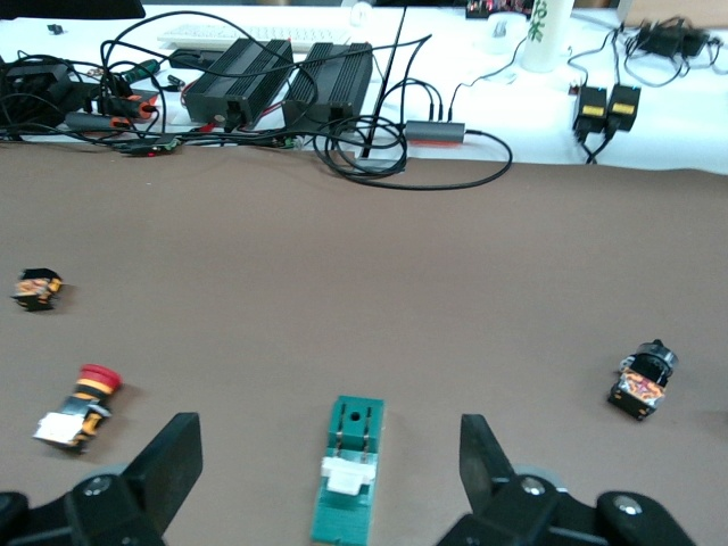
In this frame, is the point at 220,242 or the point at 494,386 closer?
the point at 494,386

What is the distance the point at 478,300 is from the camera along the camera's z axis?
499mm

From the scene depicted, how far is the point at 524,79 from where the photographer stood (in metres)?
0.86

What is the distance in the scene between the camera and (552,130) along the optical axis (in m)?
0.74

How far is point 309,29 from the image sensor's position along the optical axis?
105.7 cm

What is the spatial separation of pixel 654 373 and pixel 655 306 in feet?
0.38

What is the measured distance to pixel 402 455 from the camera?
39.0 cm

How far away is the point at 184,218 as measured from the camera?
2.014ft

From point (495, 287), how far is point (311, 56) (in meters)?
0.58

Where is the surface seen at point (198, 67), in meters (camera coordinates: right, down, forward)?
(-0.341, -0.426, 0.884)

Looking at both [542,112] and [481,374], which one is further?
[542,112]

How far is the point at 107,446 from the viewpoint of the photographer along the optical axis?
0.41 metres

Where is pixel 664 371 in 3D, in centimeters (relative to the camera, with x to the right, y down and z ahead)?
(27.3, 8.6, 40.1)

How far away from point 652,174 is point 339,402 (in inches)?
22.42

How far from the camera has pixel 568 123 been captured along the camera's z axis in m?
0.75

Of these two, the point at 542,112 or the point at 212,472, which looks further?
the point at 542,112

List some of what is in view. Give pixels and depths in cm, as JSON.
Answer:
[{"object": "switch", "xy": [352, 466], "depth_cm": 33.5}]

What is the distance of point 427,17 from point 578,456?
1088 millimetres
